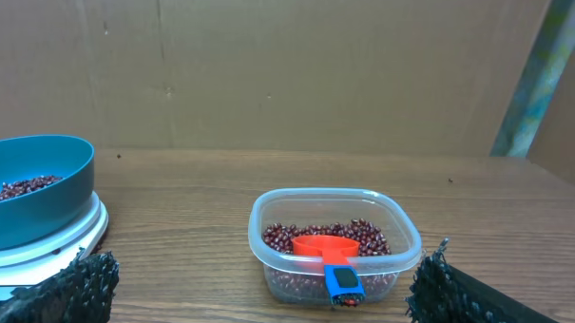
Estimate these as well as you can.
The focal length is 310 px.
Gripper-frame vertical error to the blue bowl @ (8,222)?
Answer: The up/down offset of the blue bowl @ (8,222) from the tool axis, in the end effector's frame, is 96 millimeters down.
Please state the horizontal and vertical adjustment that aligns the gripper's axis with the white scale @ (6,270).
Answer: It's 254 millimeters to the left and 149 millimeters down.
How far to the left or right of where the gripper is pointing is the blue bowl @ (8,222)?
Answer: It comes to 237 millimeters to the left.
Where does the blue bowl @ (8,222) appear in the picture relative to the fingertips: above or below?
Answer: In the picture, the blue bowl @ (8,222) is above the fingertips.
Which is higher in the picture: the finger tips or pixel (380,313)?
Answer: The finger tips are higher in the picture.
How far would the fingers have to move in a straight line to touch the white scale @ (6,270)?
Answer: I'd put it at 330 millimeters.
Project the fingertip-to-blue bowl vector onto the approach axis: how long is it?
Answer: Looks like 154 millimeters.
